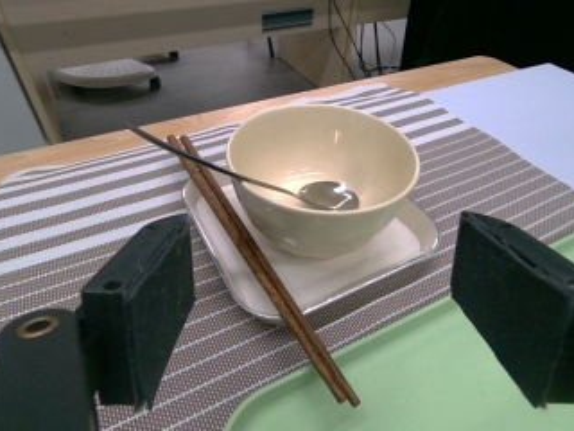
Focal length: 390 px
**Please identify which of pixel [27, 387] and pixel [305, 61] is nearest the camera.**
Pixel [27, 387]

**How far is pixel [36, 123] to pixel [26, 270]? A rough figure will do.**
~46 inches

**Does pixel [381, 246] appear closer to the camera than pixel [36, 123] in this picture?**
Yes

